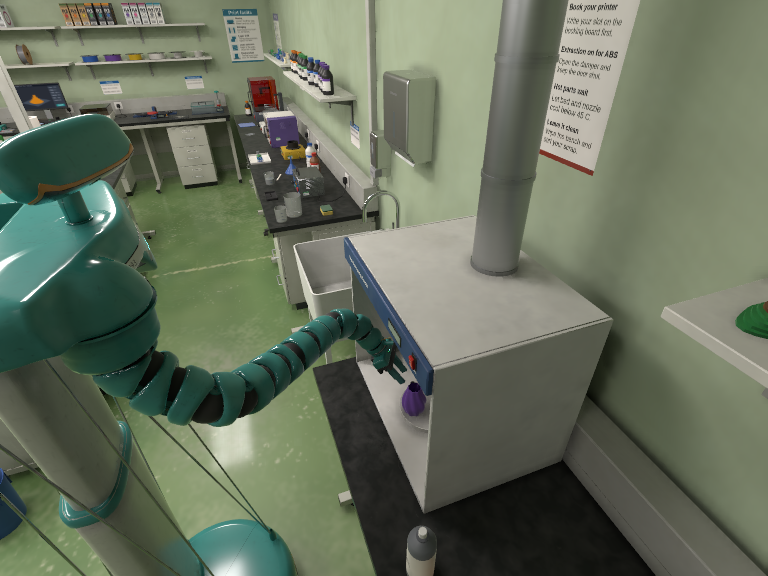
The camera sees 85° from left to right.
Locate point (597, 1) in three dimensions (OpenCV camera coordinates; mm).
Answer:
(473, -635, 926)

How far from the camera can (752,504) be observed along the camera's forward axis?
0.83 m

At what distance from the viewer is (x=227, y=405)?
811 millimetres

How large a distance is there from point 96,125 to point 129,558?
107.8 centimetres

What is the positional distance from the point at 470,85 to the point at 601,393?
1.08 meters

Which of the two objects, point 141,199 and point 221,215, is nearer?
point 221,215

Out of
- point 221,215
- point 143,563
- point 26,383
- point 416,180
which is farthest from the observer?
point 221,215

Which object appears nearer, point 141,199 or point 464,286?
point 464,286

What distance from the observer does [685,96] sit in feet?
2.60

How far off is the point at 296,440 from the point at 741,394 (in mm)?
2025

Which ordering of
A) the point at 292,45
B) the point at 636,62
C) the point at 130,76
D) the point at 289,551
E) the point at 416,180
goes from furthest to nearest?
the point at 130,76, the point at 292,45, the point at 416,180, the point at 289,551, the point at 636,62

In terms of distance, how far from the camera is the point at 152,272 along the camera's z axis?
3833 mm

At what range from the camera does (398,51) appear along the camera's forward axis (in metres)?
1.96

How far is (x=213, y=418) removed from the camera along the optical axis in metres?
0.81

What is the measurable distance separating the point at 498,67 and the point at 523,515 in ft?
3.50

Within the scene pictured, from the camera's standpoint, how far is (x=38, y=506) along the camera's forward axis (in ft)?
6.67

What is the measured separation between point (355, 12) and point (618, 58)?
1.96 metres

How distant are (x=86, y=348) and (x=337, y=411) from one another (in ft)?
2.79

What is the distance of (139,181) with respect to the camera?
19.287 ft

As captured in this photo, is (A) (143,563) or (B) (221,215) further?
(B) (221,215)

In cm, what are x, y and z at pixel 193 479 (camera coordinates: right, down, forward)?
(-97.5, 98.0, 213.9)

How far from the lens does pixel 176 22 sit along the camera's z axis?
16.795 feet

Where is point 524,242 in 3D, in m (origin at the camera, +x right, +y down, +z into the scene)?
(0.453, -0.147, 1.349)
